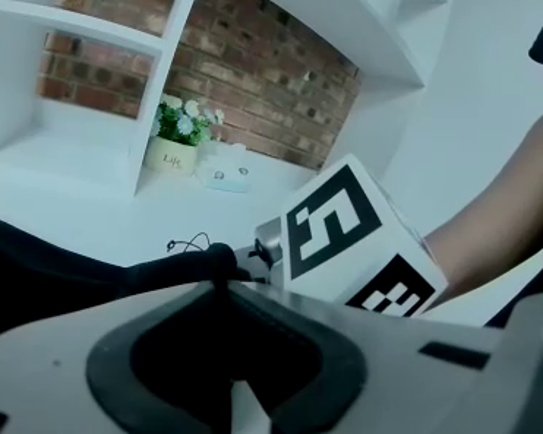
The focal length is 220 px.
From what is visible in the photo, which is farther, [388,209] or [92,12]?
[92,12]

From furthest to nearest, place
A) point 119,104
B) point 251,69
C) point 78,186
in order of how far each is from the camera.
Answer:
point 251,69, point 119,104, point 78,186

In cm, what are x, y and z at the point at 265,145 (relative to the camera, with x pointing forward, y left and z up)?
(77.2, 1.6, 25.8)

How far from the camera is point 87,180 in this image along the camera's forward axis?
284mm

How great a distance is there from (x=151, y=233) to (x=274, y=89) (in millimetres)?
606

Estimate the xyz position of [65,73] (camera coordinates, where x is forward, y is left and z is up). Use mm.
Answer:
(315, 498, 341)

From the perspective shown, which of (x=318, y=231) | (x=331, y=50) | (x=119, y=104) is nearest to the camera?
(x=318, y=231)

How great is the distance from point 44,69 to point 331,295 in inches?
27.77

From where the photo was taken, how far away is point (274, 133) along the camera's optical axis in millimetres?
761

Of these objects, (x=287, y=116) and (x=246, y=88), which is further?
(x=287, y=116)

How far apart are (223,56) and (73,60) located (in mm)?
410

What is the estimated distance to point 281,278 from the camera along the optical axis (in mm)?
137

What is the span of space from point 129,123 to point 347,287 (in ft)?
1.81

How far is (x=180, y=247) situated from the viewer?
0.31 metres

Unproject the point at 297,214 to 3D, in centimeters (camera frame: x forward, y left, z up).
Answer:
(13.5, -1.6, 0.2)

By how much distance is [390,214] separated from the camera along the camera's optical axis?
8.7 cm

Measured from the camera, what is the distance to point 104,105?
42.0cm

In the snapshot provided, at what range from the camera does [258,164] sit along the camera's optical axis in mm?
700

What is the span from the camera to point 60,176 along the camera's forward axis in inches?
9.89

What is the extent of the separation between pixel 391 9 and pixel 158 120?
0.60 m

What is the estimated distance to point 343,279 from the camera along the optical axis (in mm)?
90

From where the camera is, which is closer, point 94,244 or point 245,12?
point 94,244

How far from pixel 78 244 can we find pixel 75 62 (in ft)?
1.60
